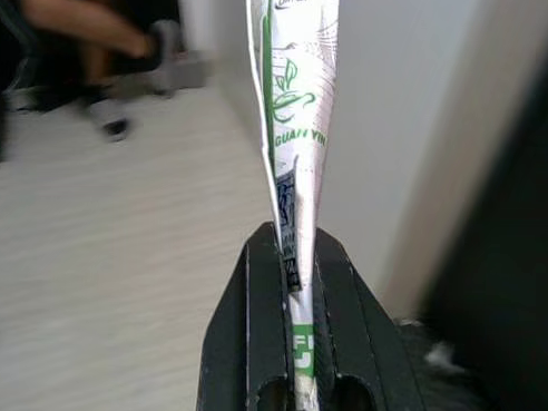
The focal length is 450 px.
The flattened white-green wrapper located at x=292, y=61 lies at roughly 3.8 inches from the camera.
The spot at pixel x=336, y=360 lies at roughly 2.8 inches from the camera.
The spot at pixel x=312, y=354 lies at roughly 3.0 inches from the camera.
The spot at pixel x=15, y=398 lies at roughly 34.1 inches from the camera.
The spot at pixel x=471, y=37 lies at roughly 19.9 inches from the camera.
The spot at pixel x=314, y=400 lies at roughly 3.0 inches from the camera.
